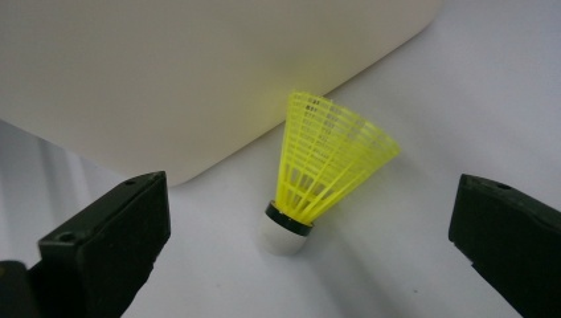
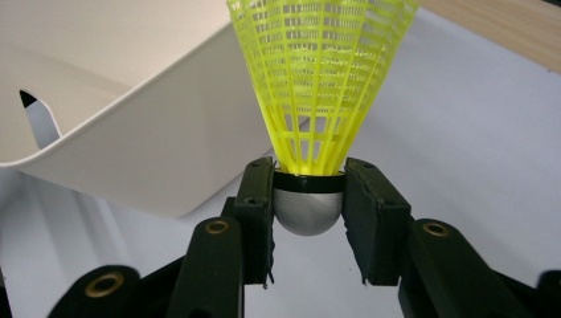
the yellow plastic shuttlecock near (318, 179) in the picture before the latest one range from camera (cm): 14.1
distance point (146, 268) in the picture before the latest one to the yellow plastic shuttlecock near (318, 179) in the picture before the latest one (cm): 8.7
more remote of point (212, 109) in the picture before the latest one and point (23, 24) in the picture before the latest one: point (212, 109) in the picture before the latest one
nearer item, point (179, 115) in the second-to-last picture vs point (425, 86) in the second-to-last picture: point (179, 115) in the second-to-last picture
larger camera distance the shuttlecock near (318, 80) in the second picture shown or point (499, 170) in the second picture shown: point (499, 170) in the second picture shown
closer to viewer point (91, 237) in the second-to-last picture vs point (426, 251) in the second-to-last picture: point (91, 237) in the second-to-last picture
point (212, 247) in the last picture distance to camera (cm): 6.1
